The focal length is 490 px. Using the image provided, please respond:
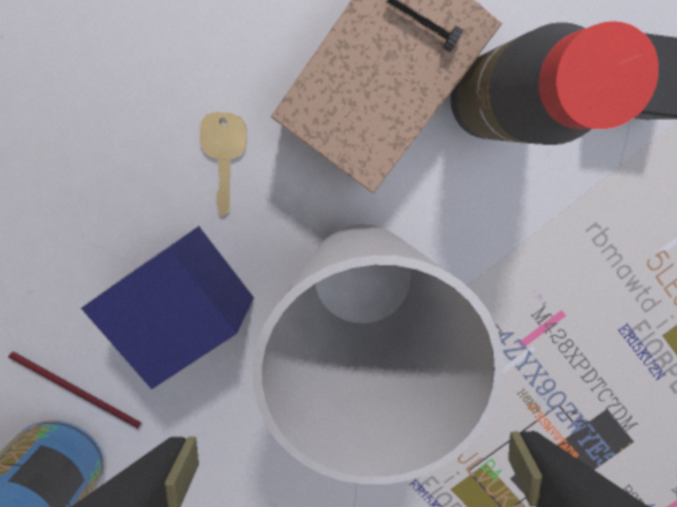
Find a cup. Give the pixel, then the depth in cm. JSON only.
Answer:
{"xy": [377, 362], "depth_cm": 23.8}

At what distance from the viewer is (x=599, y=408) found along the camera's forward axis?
0.293m

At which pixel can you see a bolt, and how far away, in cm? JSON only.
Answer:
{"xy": [432, 26], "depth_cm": 18.8}

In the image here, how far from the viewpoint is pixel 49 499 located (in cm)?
24.7

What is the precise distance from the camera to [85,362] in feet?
0.933

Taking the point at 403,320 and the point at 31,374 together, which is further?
the point at 31,374

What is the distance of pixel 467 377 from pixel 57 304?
0.727 feet

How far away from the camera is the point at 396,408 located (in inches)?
8.07

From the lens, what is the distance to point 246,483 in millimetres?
305

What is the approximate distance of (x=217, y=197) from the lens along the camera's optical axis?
25.8cm

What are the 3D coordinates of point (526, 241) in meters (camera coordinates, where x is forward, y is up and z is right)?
(0.267, 0.007, 0.104)

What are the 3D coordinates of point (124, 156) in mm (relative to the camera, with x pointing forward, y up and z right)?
(256, 49, -109)

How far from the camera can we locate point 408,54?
19.7cm

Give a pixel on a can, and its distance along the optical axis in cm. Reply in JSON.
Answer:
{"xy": [16, 494], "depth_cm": 23.7}

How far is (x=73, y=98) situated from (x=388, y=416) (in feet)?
0.699

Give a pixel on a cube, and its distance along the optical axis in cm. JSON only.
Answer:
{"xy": [172, 308], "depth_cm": 22.4}

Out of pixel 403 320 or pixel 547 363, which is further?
pixel 547 363

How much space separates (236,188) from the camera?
0.260m

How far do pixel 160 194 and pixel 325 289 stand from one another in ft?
0.326

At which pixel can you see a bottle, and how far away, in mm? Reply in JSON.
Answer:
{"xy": [557, 84], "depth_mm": 140}

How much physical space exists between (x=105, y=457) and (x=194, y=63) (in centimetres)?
23.1

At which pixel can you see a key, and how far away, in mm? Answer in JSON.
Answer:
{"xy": [224, 148], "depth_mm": 251}
